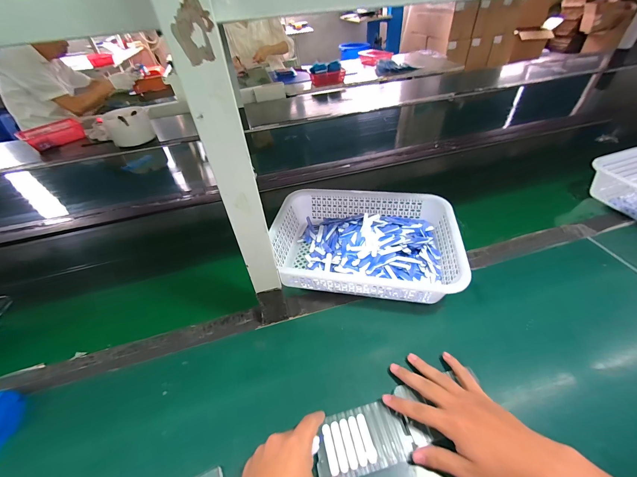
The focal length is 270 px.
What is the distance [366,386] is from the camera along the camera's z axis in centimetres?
40.5

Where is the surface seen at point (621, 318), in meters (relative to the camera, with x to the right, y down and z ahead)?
(0.515, 0.136, 0.460)

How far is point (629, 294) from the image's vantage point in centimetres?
49.4

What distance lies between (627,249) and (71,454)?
100.9 centimetres

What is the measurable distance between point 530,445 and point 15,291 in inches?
37.48

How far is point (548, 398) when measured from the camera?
0.384 metres

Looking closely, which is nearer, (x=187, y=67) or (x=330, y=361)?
(x=187, y=67)

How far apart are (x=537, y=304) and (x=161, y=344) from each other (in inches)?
26.06

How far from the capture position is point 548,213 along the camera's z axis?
0.773 meters

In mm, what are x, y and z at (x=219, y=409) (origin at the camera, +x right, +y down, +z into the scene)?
(-143, 247, 391)

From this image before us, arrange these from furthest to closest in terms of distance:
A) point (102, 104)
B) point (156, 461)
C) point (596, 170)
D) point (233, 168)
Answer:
point (102, 104) → point (596, 170) → point (156, 461) → point (233, 168)

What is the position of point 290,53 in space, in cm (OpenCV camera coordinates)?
(-20.3, -133.2, 194.4)

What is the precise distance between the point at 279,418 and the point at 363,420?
0.121 metres

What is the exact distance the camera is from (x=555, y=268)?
53.1cm

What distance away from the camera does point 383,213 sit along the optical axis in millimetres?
634

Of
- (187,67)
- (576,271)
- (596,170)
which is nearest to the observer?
(187,67)

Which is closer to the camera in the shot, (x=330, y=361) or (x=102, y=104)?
(x=330, y=361)

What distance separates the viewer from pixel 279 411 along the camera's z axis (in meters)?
0.393

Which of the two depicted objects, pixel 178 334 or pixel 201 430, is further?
pixel 178 334

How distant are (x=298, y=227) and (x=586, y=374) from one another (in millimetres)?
569

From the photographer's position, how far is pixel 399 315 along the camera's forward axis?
0.482 meters

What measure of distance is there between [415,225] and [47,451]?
2.284 feet

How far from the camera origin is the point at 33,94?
1.436 m
